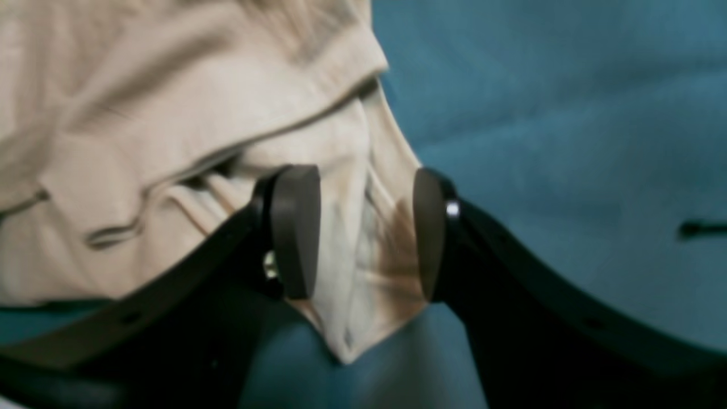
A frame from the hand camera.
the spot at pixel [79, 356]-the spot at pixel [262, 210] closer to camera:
the spot at pixel [79, 356]
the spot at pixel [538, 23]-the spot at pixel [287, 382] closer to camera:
the spot at pixel [538, 23]
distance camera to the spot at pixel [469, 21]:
0.131m
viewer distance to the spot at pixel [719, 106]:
0.108m
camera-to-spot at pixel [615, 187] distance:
0.116m
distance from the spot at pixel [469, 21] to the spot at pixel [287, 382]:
0.187m
